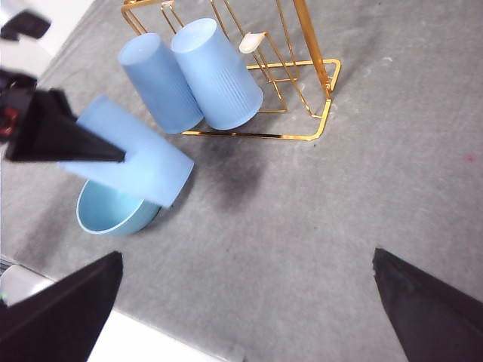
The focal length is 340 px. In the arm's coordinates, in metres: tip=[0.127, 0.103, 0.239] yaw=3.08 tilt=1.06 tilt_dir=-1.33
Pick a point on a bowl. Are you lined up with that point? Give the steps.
Bowl: at (108, 211)
Going straight down, the gripper lands at: (371, 351)
Error right in the image ≈ -0.311 m
Error up in the image ≈ 0.189 m
Image right, in the arm's axes = (cos(yaw), sin(yaw)) = (cos(3.08), sin(3.08)) = (-0.998, 0.062)
Image up, in the arm's axes = (-sin(yaw), cos(yaw)) = (-0.062, -0.998)
Move = error right × image right + error up × image up = -0.311 × (-0.998, 0.062) + 0.189 × (-0.062, -0.998) = (0.299, -0.208) m
Target = tip + move = (0.127, 0.103) + (0.299, -0.208) = (0.426, -0.105) m
Length of the move = √(0.299² + (-0.208)²) = 0.364 m
Lined up (within 0.02 m)? 0.364 ≥ 0.02, so no
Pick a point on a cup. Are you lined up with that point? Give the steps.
Cup: at (229, 96)
Going straight down, the gripper lands at: (371, 351)
Error right in the image ≈ -0.090 m
Error up in the image ≈ 0.259 m
Image right, in the arm's axes = (cos(yaw), sin(yaw)) = (cos(3.08), sin(3.08)) = (-0.998, 0.062)
Image up, in the arm's axes = (-sin(yaw), cos(yaw)) = (-0.062, -0.998)
Move = error right × image right + error up × image up = -0.090 × (-0.998, 0.062) + 0.259 × (-0.062, -0.998) = (0.074, -0.264) m
Target = tip + move = (0.127, 0.103) + (0.074, -0.264) = (0.201, -0.161) m
Length of the move = √(0.074² + (-0.264)²) = 0.274 m
Lined up (within 0.02 m)? 0.274 ≥ 0.02, so no
